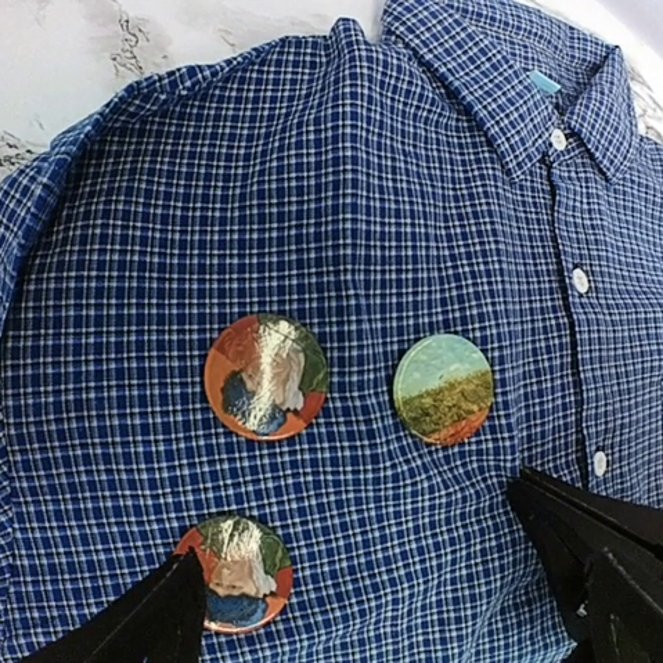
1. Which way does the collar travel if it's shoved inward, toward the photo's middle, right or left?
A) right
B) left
B)
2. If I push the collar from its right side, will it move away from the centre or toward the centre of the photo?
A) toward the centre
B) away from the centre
A)
